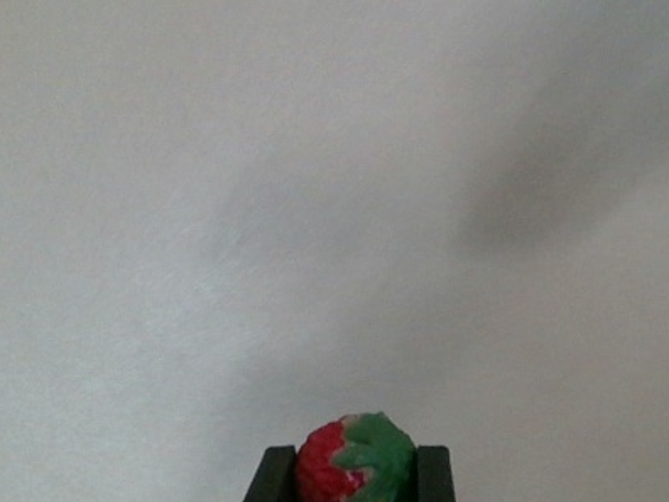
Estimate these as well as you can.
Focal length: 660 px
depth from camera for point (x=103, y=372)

11.4 in

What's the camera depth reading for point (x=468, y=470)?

10.8 in

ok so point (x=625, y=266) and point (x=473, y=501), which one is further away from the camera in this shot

Point (x=473, y=501)

